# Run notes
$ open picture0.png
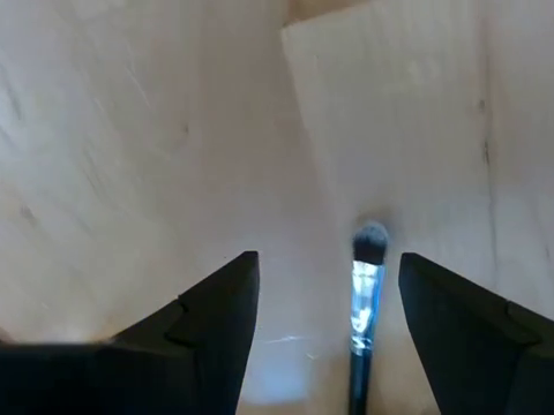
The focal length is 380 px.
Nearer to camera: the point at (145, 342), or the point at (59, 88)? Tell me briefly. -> The point at (145, 342), by the look of it.
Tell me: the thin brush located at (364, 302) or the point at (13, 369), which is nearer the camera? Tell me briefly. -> The point at (13, 369), it seems.
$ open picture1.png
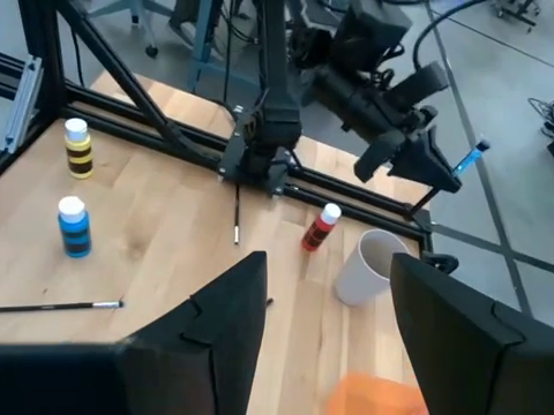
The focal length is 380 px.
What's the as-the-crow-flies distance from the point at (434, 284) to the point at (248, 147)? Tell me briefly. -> Around 60.3 centimetres, point to point.
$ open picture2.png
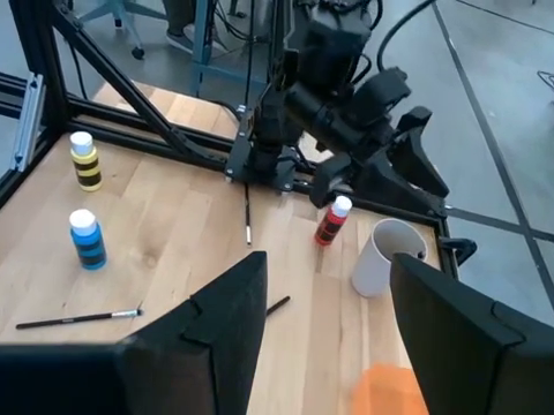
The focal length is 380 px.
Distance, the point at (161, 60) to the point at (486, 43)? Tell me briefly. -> roughly 338.7 centimetres
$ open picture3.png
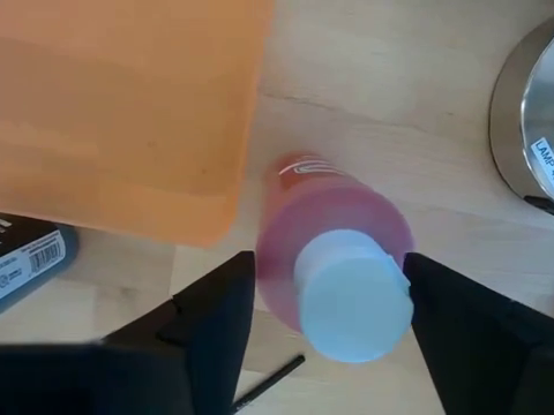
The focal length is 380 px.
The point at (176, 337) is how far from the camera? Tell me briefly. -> Somewhere near 6.1 centimetres.
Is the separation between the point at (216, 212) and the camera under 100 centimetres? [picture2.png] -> yes
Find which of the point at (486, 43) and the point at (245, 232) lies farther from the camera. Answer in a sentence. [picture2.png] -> The point at (486, 43) is further.
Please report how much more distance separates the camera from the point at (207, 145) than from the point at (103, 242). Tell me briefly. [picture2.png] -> About 20.4 centimetres further away.
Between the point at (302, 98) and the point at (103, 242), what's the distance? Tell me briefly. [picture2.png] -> Somewhere around 32.9 centimetres.
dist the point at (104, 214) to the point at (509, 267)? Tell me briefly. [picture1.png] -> Roughly 221.1 centimetres.
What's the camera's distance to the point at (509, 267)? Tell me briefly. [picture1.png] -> 207.2 centimetres, roughly.
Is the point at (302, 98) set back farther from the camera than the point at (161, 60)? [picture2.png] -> no
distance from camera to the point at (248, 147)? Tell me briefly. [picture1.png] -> Maybe 66.5 centimetres.
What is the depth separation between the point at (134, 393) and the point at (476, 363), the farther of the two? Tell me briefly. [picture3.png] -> About 2.5 centimetres further away.
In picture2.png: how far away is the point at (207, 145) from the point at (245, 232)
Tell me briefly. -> 20.2 centimetres or so.
